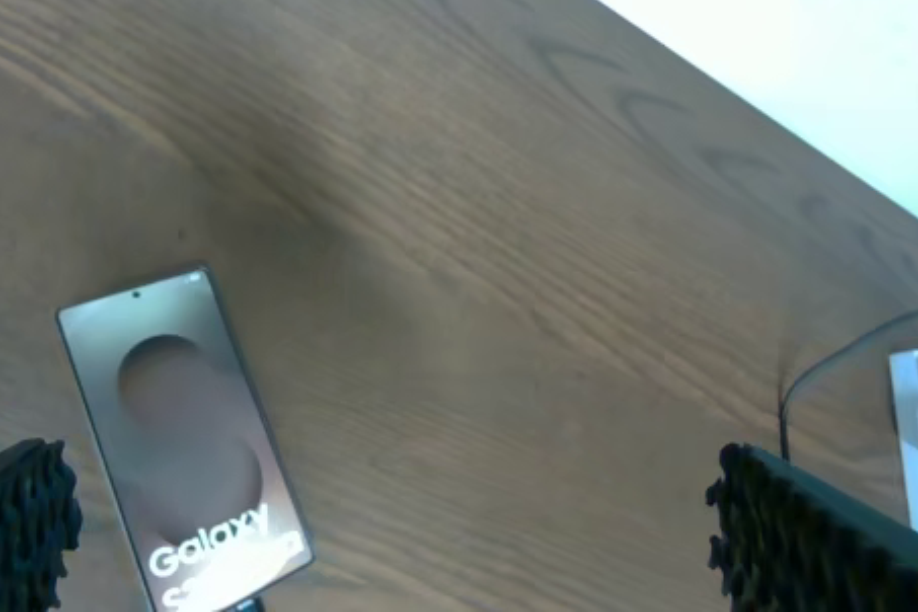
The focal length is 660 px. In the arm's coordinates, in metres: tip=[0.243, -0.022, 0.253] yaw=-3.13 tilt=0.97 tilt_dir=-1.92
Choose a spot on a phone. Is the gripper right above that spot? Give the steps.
Phone: pixel (213, 523)
Where the gripper would land: (154, 520)
Gap right in the picture ≈ 0.027 m
Gap up in the picture ≈ 0.000 m
Picture right, in the arm's axes = (cos(yaw), sin(yaw)) = (cos(-3.13), sin(-3.13)) = (-1.000, -0.012)
Picture up, in the arm's axes = (-sin(yaw), cos(yaw)) = (0.012, -1.000)
Move = gap right * picture right + gap up * picture up = 0.027 * (-1.000, -0.012) + 0.000 * (0.012, -1.000) = (-0.027, 0.000) m
Target = tip + move = (0.243, -0.022) + (-0.027, 0.000) = (0.216, -0.022) m
Length of the move = sqrt((-0.027)^2 + 0.000^2) = 0.027 m
Lined up (within 0.02 m)? 0.027 >= 0.02, so no
